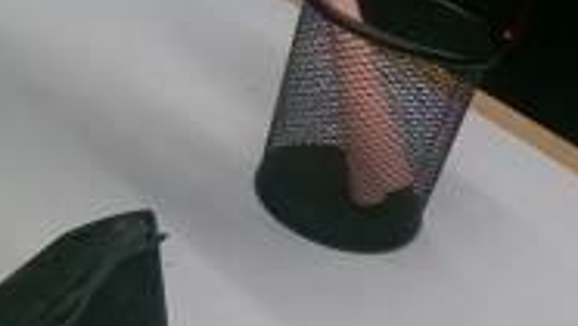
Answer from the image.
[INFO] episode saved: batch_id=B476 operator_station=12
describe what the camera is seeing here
A black mesh cup with a long pinkish object inside stands on a white surface, with a dark pointed shape poking in at the lower left.
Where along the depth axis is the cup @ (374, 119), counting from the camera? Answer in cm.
26.7 cm.
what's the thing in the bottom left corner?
It's a dark, pointed object, probably the tip of the gripper.
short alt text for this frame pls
Black mesh holder on a white surface
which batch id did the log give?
The batch id in the log is B476.
